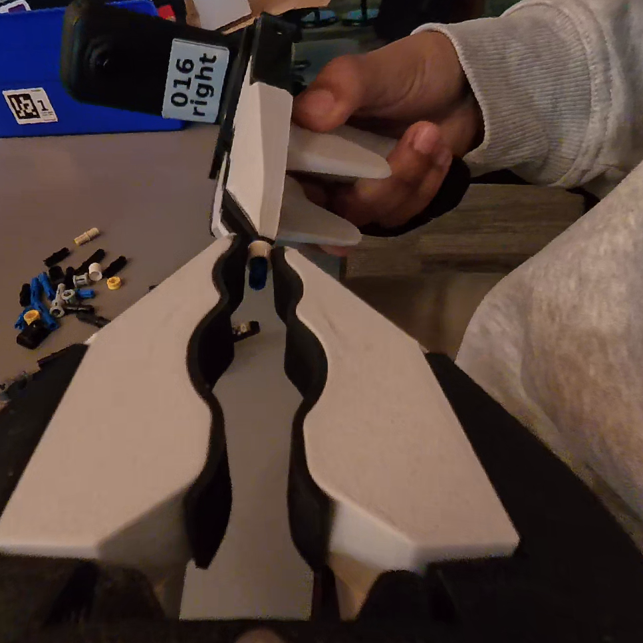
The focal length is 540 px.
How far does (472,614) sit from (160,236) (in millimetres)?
299

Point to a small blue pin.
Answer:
(257,272)

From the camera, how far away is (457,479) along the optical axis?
0.248 feet

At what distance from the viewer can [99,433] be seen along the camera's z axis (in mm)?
76

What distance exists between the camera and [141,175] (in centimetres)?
38.2

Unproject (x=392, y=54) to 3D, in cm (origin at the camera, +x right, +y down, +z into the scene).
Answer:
(2.9, -11.8, 23.3)

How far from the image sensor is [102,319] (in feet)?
0.86

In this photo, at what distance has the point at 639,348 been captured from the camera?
16.0 centimetres

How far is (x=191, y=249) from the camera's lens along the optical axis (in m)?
0.31

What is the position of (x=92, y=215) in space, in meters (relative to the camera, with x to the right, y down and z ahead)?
(-0.158, -0.073, 0.345)

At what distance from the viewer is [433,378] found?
92mm

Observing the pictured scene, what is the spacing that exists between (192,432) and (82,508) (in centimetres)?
1.8

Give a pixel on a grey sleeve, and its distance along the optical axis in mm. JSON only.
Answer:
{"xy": [598, 75], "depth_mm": 256}

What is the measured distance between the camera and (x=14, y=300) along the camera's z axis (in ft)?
0.94
